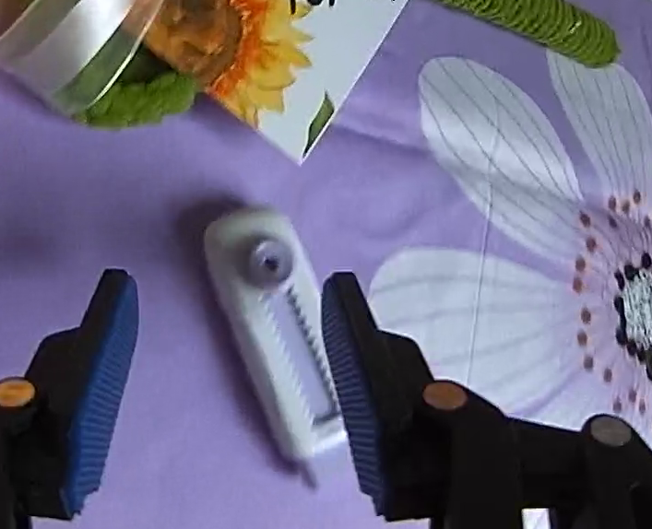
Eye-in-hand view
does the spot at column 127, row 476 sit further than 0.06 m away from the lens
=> Yes
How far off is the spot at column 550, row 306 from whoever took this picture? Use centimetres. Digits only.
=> 19.6
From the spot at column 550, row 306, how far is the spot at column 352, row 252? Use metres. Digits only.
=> 0.081
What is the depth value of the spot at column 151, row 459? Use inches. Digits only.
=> 5.4
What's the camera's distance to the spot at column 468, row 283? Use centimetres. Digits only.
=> 18.3
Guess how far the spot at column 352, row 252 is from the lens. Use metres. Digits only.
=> 0.170
